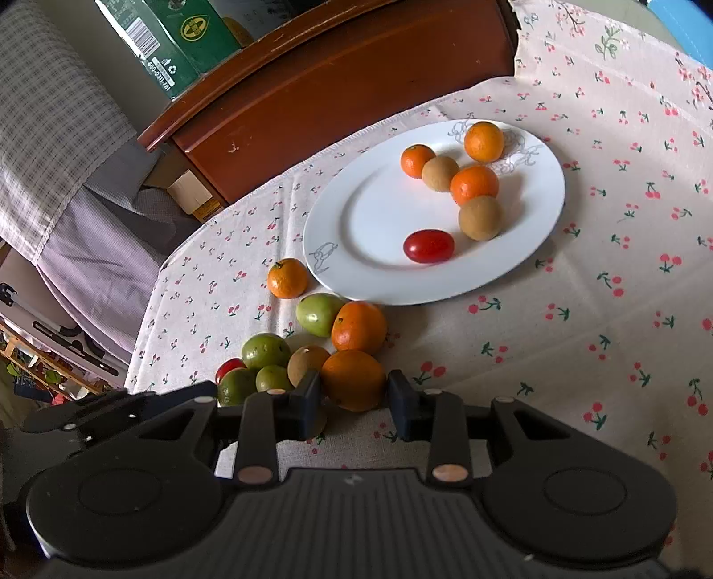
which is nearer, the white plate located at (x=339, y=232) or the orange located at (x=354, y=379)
The orange.
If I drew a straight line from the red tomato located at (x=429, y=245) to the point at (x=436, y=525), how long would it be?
16.4 cm.
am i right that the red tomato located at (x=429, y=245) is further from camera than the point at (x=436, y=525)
Yes.
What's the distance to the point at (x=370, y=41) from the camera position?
27.8 cm.
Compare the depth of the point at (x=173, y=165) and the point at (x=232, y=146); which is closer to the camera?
The point at (x=232, y=146).
